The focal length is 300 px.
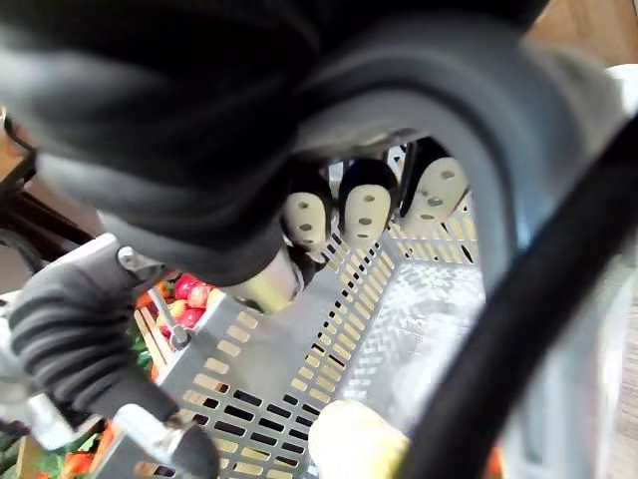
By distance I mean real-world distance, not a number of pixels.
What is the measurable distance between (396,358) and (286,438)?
0.141 meters

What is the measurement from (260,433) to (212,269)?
25.9 cm

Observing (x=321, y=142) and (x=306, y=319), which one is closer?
(x=321, y=142)

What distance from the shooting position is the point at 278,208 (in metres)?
0.076

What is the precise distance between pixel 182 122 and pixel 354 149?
3.9 centimetres

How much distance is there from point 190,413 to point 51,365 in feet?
0.378

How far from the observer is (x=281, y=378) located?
0.987ft

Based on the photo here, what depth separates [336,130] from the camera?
63 mm

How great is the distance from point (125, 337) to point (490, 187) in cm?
22.1

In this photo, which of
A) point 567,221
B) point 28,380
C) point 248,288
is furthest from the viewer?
point 28,380

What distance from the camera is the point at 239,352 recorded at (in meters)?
0.273

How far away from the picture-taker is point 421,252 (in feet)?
1.244

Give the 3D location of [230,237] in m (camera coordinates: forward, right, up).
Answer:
(0.074, -0.020, 0.004)

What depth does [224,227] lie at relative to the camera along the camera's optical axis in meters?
0.070

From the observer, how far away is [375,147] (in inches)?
2.81

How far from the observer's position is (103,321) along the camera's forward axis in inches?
7.28

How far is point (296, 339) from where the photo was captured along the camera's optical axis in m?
0.312

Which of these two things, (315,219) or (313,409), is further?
(313,409)

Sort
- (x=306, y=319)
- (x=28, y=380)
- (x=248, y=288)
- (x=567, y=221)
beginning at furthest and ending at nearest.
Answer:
(x=306, y=319), (x=28, y=380), (x=248, y=288), (x=567, y=221)

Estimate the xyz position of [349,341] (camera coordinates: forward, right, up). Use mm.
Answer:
(352, 45, -106)

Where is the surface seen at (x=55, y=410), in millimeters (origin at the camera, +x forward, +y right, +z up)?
(186, -160, -100)

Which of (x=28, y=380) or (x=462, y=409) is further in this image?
(x=28, y=380)

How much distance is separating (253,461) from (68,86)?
0.319 m
